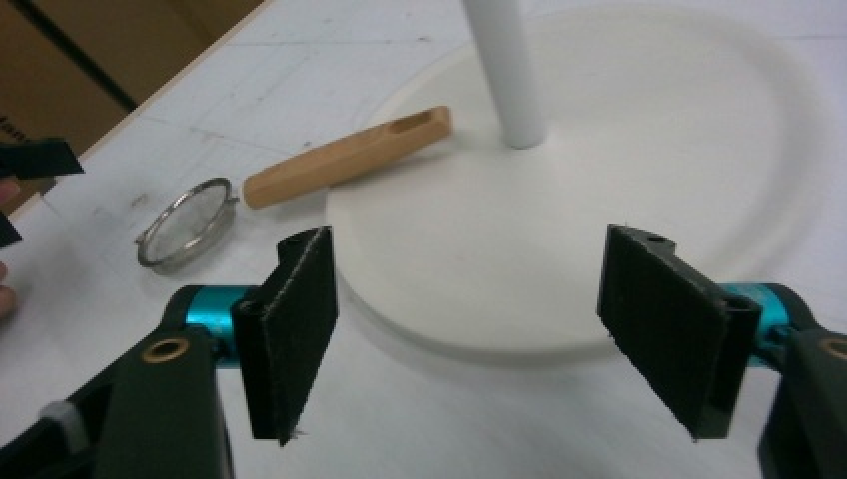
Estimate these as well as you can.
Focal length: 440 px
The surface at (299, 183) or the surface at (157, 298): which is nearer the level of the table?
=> It's the surface at (157, 298).
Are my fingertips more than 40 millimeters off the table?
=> yes
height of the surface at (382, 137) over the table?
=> It's 32 millimeters up.
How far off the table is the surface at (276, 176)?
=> It's 29 millimeters up.
